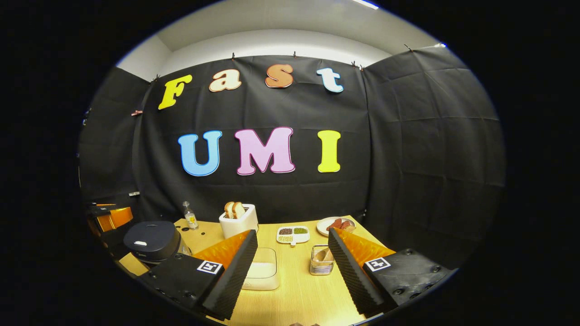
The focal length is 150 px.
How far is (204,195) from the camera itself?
31.70 inches

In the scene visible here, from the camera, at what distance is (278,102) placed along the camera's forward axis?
2.850ft

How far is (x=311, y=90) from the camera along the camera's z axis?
3.048ft

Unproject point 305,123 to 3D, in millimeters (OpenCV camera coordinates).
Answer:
(95, -326, 918)

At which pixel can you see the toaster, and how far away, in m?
(239, 223), 0.529 m

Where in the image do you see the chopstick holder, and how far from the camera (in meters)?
(321,262), 0.329 meters

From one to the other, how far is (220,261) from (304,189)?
0.870m

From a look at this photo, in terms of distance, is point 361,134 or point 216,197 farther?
point 361,134

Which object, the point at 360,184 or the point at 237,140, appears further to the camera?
the point at 360,184

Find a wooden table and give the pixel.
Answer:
(294,294)

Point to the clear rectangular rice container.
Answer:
(263, 271)

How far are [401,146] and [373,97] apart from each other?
0.545 meters

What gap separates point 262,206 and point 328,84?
1.122 metres

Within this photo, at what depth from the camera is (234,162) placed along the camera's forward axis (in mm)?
836

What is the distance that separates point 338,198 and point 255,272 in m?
0.791

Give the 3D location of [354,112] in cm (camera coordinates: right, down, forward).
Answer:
(50.8, -49.6, 100.3)

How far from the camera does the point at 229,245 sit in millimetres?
98

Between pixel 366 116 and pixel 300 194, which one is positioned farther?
pixel 366 116

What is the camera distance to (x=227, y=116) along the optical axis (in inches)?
31.81

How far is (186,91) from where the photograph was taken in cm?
71.9

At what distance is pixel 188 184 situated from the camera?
2.558ft
